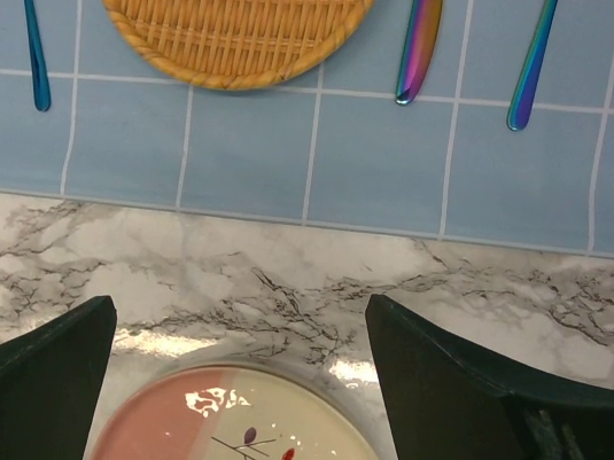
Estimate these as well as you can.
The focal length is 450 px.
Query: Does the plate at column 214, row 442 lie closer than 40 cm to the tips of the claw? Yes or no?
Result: Yes
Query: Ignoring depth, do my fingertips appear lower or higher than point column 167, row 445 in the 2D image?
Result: Higher
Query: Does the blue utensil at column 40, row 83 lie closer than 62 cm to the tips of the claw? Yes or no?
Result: Yes
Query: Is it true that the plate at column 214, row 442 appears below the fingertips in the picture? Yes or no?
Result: Yes
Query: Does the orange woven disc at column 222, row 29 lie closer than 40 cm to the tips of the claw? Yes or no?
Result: Yes
